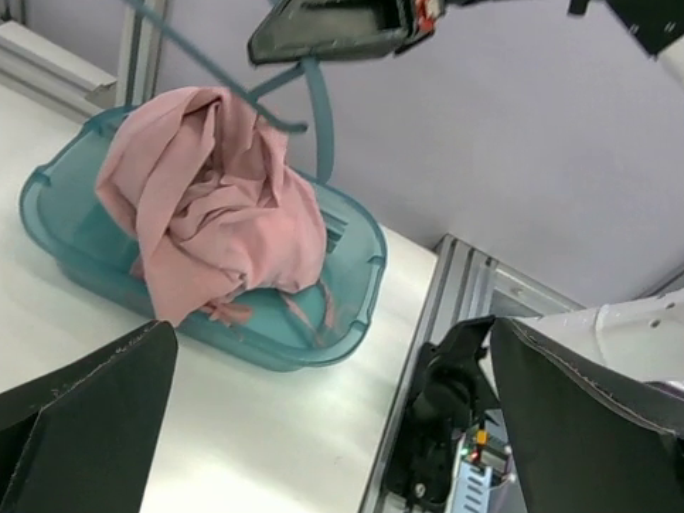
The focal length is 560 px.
Point (620, 313) lies at roughly 43.0 cm from the camera.
Point (363, 302) lies at roughly 59.8 cm from the camera.
Point (543, 471) lies at roughly 11.4 cm from the camera.
